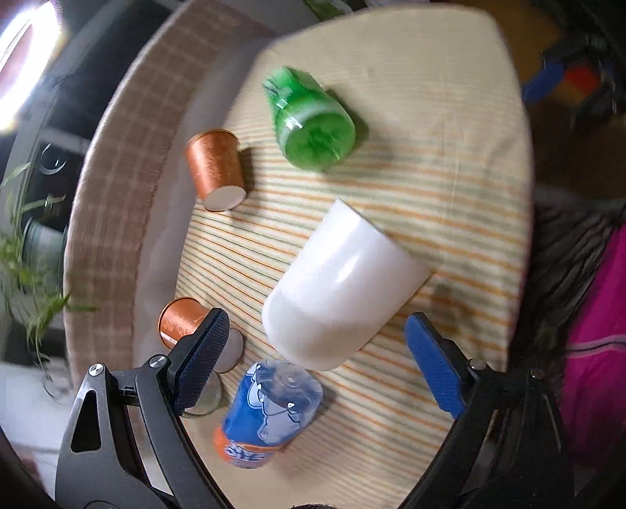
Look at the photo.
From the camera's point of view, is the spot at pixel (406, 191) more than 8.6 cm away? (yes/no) yes
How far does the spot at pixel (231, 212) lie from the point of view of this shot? 28 cm
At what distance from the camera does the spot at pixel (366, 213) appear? 19 cm
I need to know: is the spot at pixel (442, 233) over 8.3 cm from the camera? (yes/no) yes
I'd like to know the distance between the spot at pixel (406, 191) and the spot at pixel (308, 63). 25 cm
